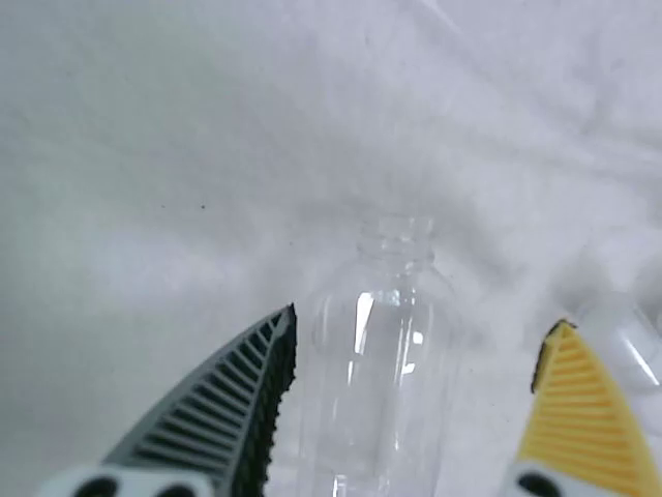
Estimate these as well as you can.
**how far away is pixel (210, 340) from the camera in this shot
Measure in centimetres. Number only.**
15.0

**Say the depth of pixel (226, 312). Measure in centimetres. Number only.**
14.7

**I need to know: is pixel (40, 351) over 30 centimeters from the camera? Return a boolean.**
False

**Quick check: how far is pixel (427, 30) from pixel (226, 312), in centimetres? Number only.**
9.9

**How far is pixel (481, 480) from me, looking through this camera, in centimetres? Number only.**
16.5

**Tell me which of pixel (415, 328) and pixel (427, 30) sits nearer to the lens.**
pixel (427, 30)

**how far pixel (481, 480) from pixel (415, 328)
Measure in centimetres. Number only.**
6.5

**Checking: how far is pixel (511, 267) from my camera right now, in centimetres? Number only.**
14.0

